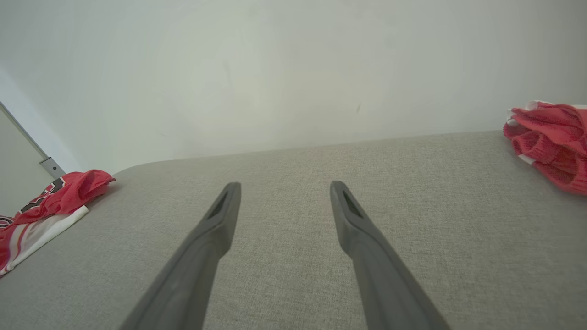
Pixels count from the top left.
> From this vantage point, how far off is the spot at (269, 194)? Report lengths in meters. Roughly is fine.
0.25 meters
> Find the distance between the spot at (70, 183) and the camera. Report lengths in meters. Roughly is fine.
0.37 meters
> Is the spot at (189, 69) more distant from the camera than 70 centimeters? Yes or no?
No
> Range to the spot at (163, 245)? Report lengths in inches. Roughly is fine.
9 inches
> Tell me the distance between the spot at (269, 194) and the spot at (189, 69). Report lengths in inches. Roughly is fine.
16 inches
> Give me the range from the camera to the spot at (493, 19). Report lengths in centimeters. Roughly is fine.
31 centimeters
